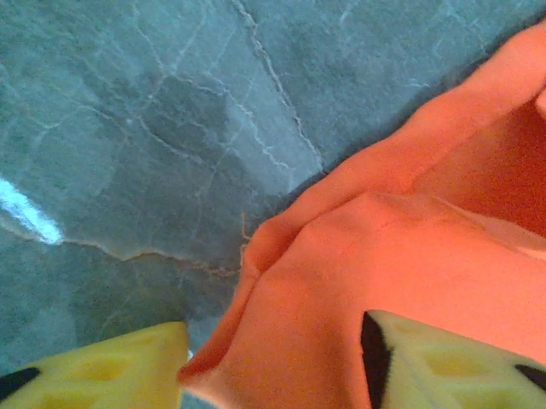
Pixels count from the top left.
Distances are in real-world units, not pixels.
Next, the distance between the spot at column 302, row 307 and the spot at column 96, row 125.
~6.9 centimeters

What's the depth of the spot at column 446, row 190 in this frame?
~10.7 centimeters

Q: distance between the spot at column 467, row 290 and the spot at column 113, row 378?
~11.6 centimeters

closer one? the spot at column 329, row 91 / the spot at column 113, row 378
the spot at column 113, row 378

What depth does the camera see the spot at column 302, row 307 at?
~9.2 centimeters

